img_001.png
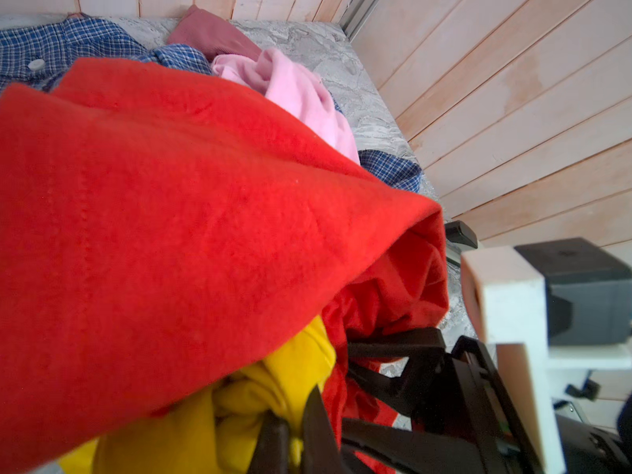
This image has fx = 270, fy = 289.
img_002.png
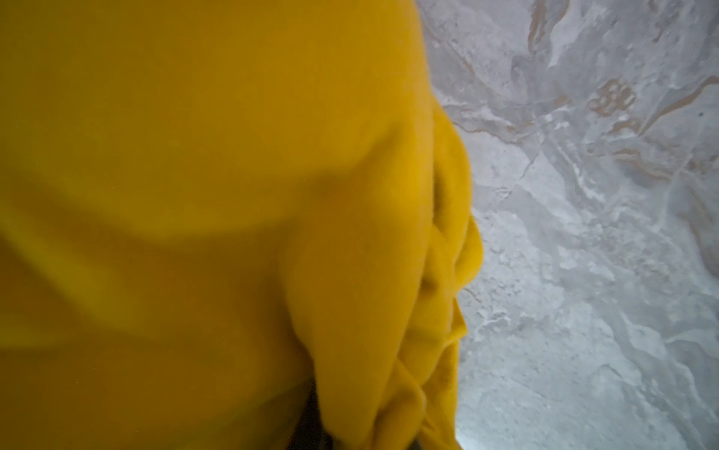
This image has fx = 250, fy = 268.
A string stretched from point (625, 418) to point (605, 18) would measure 7.4 inches.
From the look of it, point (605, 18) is 4.9 inches from the camera.
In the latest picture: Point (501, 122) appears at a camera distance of 4.7 inches.
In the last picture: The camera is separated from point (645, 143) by 5.0 inches.
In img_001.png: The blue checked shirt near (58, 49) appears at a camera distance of 8.3 inches.
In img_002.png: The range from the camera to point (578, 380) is 4.9 inches.
